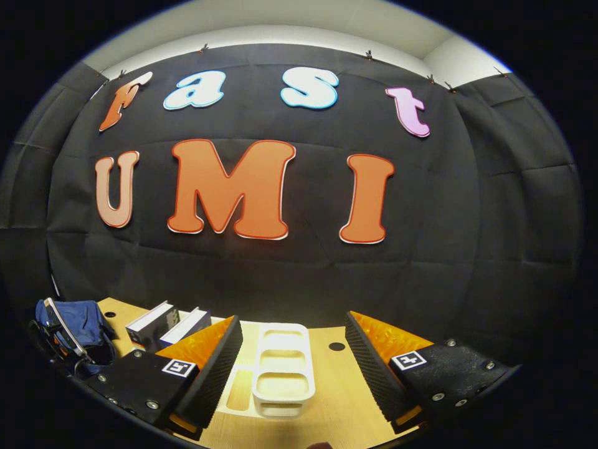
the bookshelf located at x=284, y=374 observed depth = 25 cm
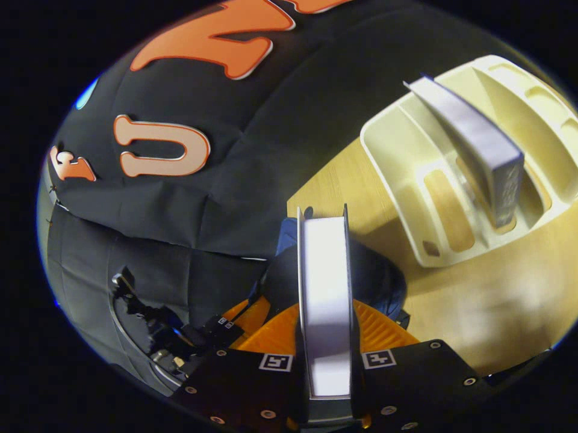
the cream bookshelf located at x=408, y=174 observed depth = 31 cm
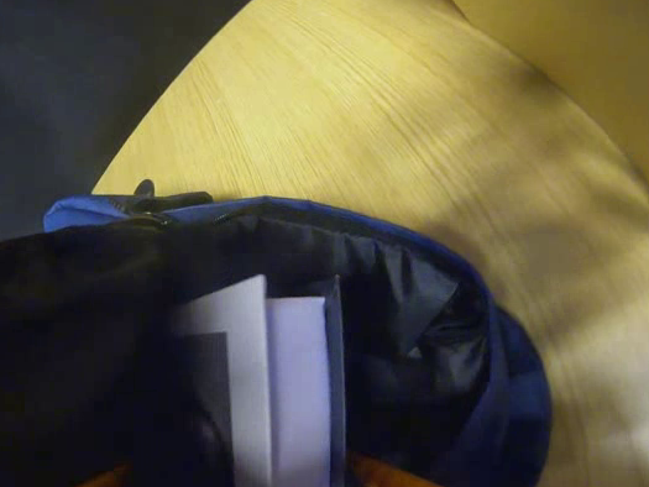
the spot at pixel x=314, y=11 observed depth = 32 cm
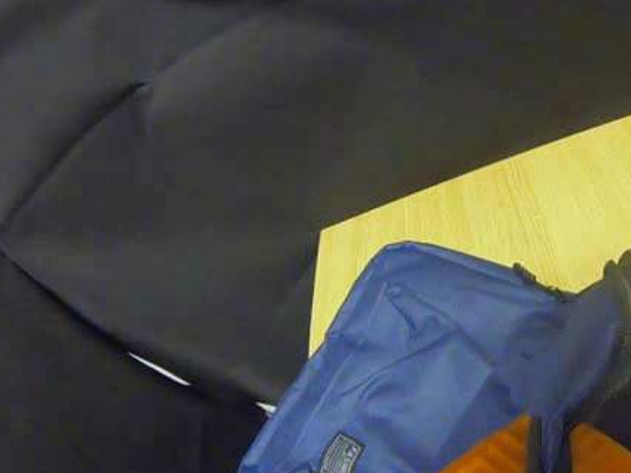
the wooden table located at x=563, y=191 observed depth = 48 cm
